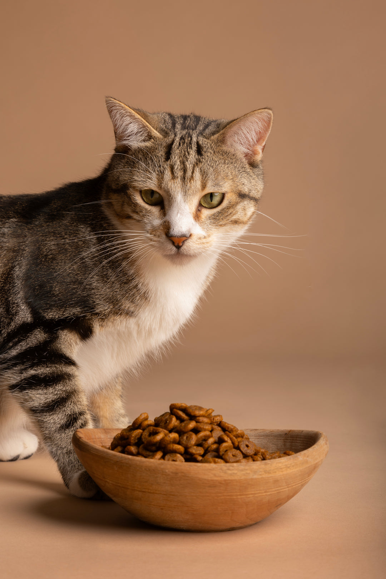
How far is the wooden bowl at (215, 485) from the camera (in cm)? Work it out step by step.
Endpoints: (75, 451), (327, 453)
True size ≈ 15.6 cm
Apparent size = sqrt((327 - 75)^2 + (453 - 451)^2) = 252 px
Focal length ≈ 1380 px
Distance = focal length * true size / apparent size = 1380 * 15.6 / 252 = 85.4 cm
